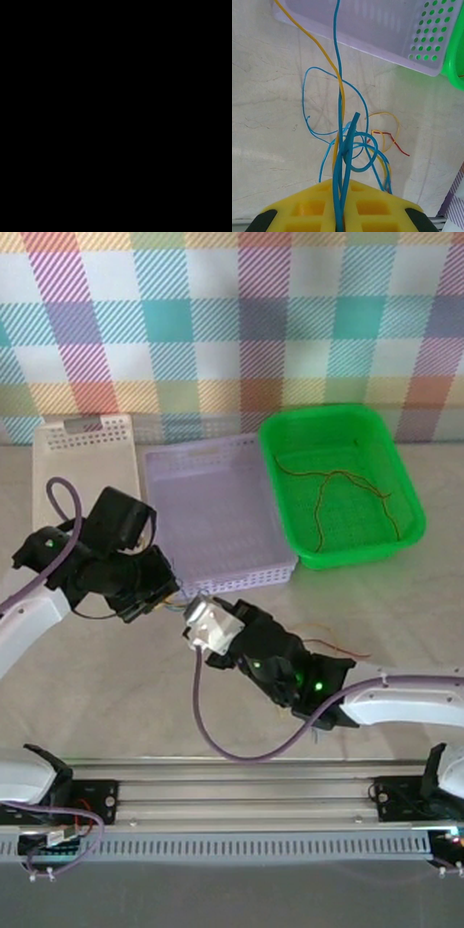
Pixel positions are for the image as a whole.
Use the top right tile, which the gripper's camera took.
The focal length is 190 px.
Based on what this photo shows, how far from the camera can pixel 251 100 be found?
0.245 metres

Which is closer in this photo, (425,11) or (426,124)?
(425,11)

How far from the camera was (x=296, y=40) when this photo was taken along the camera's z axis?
0.253m

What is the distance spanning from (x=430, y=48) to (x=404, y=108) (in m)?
0.132

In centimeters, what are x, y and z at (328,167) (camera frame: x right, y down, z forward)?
(-3.6, 9.3, 34.4)

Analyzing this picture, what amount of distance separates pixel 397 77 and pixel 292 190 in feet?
0.929

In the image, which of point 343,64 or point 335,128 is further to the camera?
point 335,128

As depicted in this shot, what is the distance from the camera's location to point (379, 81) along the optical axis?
0.350 m

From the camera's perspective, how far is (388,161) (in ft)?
1.395

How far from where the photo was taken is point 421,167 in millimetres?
511

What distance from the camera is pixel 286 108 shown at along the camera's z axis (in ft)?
0.895

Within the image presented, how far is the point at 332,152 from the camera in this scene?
339mm

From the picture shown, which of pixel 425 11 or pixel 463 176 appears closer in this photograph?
pixel 425 11

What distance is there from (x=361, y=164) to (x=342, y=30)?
253 millimetres

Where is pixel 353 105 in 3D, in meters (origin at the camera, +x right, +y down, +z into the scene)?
(0.010, -0.017, 0.336)

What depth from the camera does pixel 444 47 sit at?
0.294m

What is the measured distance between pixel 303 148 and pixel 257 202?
0.362ft
